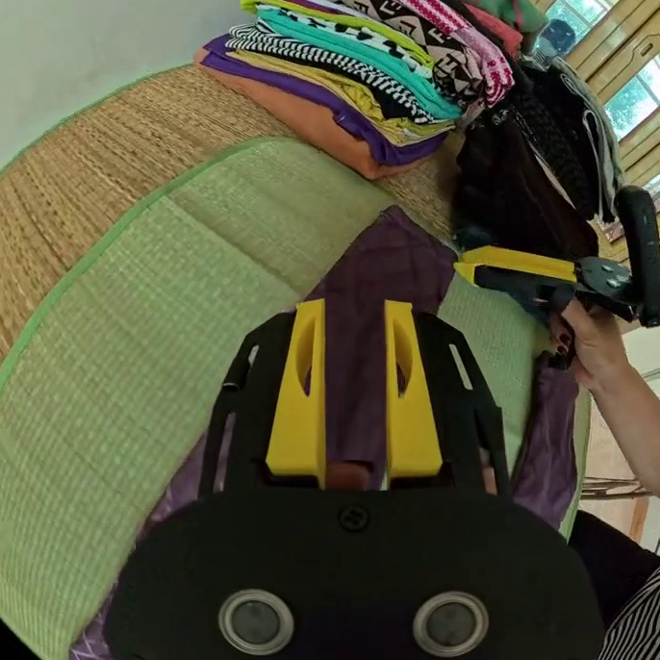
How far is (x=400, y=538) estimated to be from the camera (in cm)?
4.4

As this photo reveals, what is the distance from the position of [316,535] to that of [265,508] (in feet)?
0.041

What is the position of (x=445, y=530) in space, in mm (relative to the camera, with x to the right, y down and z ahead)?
(23, 42, 44)

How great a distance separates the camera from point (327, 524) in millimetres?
48

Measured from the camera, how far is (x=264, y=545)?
1.77 inches

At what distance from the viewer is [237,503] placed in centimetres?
5.2

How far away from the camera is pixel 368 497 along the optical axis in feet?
0.171

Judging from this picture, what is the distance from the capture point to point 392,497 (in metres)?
0.051

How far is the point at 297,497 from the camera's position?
2.10 inches

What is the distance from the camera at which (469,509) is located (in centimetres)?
4.6

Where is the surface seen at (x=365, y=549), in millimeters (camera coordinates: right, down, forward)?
(6, 44, 43)

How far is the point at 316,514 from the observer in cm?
5.0

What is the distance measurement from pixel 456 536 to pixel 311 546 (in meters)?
0.030

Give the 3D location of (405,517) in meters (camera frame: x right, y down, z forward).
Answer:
(0.015, 0.040, 0.048)
